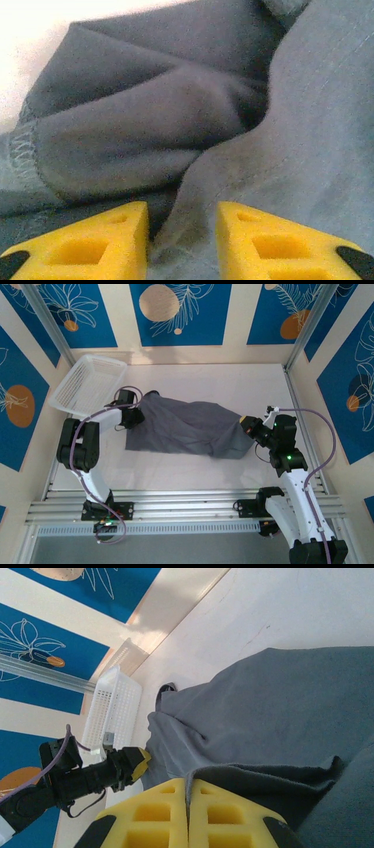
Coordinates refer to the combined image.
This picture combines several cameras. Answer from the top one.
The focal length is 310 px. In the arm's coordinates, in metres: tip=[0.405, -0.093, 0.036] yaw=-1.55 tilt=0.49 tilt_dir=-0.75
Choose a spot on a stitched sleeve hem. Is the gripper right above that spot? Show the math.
Stitched sleeve hem: pixel (26, 157)
Spot straight below the gripper: (182, 217)
Error right in the picture ≈ -0.042 m
Error up in the picture ≈ 0.022 m
Picture right, in the arm's axes = (cos(yaw), sin(yaw)) = (cos(-1.55), sin(-1.55)) = (0.021, -1.000)
Picture up, in the arm's axes = (-sin(yaw), cos(yaw)) = (1.000, 0.021)
Move = error right · picture right + error up · picture up = -0.042 · (0.021, -1.000) + 0.022 · (1.000, 0.021) = (0.021, 0.042) m
Goal = tip + move = (0.405, -0.093) + (0.021, 0.042) = (0.426, -0.051) m
Distance to move = √(0.021² + 0.042²) = 0.047 m
Lined up (within 0.02 m)? 0.047 ≥ 0.02, so no
